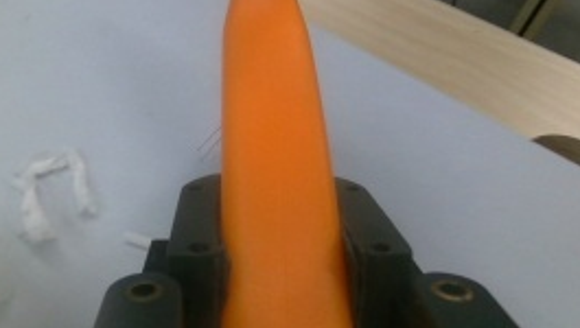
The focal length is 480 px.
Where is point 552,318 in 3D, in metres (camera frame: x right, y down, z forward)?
(0.085, 0.051, 0.164)

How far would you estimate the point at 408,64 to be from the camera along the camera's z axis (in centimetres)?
26.8

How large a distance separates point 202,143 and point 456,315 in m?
0.138

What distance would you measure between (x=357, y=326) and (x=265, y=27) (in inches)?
2.34

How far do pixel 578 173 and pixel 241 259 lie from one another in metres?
0.177

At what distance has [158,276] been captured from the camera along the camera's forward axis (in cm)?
7.2

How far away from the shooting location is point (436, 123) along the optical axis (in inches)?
8.40

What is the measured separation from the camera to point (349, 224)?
0.085m

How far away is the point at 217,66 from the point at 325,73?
4.9 cm

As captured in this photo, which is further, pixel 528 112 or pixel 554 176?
pixel 528 112

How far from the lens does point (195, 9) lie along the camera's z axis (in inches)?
9.45

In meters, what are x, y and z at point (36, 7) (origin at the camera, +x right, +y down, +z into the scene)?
(-0.126, -0.078, 0.226)

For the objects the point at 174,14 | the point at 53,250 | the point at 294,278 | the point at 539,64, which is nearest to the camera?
the point at 294,278

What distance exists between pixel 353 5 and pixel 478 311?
0.844ft

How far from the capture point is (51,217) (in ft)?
0.513

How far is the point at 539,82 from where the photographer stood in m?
0.274

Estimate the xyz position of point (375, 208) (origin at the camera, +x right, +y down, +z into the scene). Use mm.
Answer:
(16, 8, 91)

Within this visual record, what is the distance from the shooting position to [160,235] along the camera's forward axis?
15.9 centimetres

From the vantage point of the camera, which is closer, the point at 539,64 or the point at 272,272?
the point at 272,272

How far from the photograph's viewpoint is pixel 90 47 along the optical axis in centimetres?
21.3

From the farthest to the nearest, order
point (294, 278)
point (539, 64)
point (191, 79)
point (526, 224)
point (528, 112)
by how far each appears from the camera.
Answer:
point (539, 64) → point (528, 112) → point (191, 79) → point (526, 224) → point (294, 278)

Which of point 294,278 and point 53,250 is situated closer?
point 294,278

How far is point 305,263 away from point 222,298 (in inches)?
0.59
